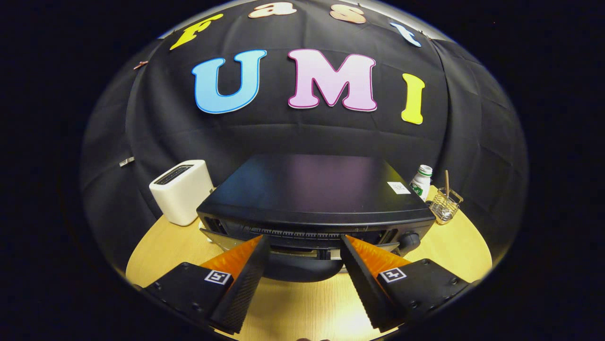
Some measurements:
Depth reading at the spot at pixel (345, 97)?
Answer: The spot at pixel (345, 97) has a depth from the camera of 525 mm.
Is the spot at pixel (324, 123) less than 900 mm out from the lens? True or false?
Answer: True.
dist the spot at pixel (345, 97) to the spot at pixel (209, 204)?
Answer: The spot at pixel (345, 97) and the spot at pixel (209, 204) are 601 mm apart.
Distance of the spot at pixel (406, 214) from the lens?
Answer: The z-distance from the camera to the spot at pixel (406, 214) is 157 mm.
